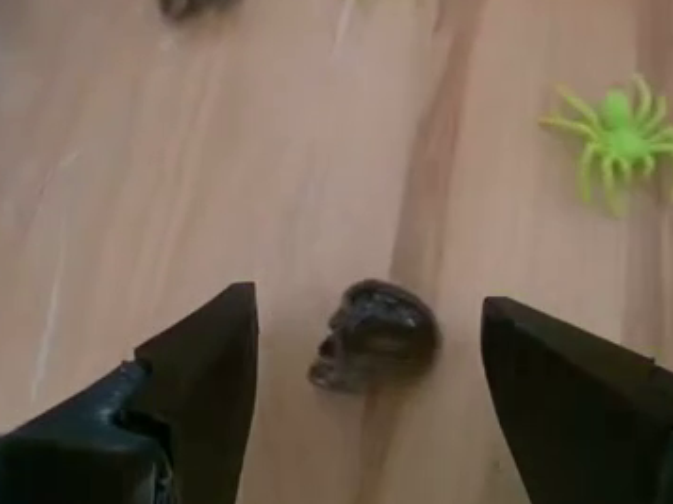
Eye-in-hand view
Q: If the dark brown trinket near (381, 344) were moved slightly leftward in the frame, would it get farther from the green spider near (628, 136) in the image?
A. yes
B. no
A: A. yes
Q: If the green spider were pushed directly away from the dark brown trinket, would it move to the left or right in the image?
A. right
B. left
A: A. right
Q: When handing tools across in bottom-to-top image order, which of the dark brown trinket or the green spider passes over last?
A. the green spider
B. the dark brown trinket
A: A. the green spider
